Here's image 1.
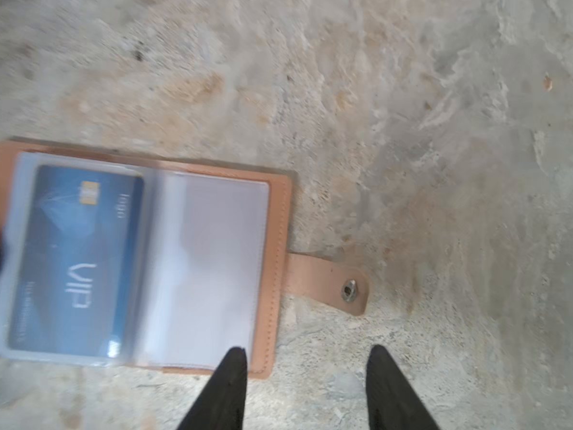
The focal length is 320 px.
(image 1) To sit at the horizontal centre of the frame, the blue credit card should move right.
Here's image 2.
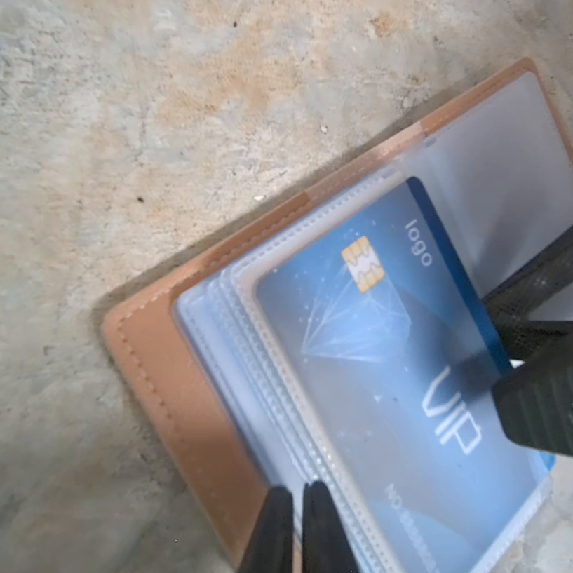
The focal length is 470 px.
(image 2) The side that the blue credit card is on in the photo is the right.
